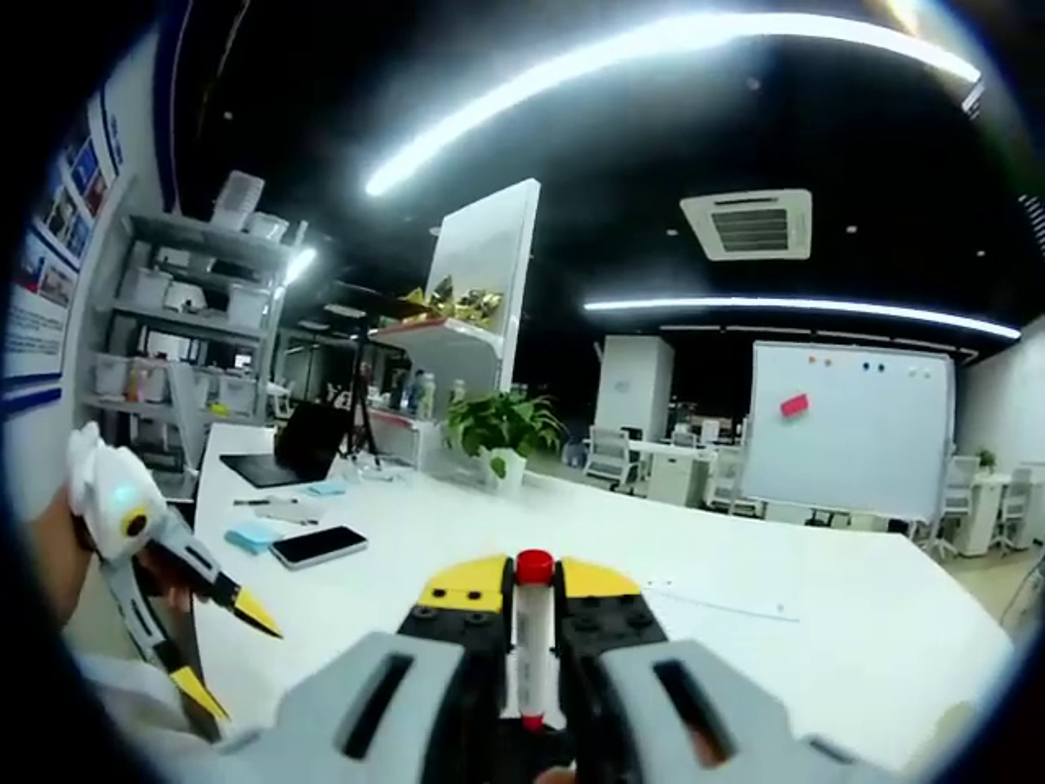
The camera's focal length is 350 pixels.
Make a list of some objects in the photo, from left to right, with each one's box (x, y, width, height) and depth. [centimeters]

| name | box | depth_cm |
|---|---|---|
| black laptop | [220, 402, 131, 86] | 81.7 |
| black smartphone | [271, 526, 96, 44] | 37.1 |
| blue sticky note pad | [302, 479, 46, 18] | 72.7 |
| green potted plant | [447, 392, 118, 103] | 97.9 |
| white office chair | [585, 426, 53, 69] | 349.1 |
| white office chair | [709, 446, 54, 72] | 287.8 |
| red whiteboard eraser | [780, 394, 28, 22] | 98.2 |

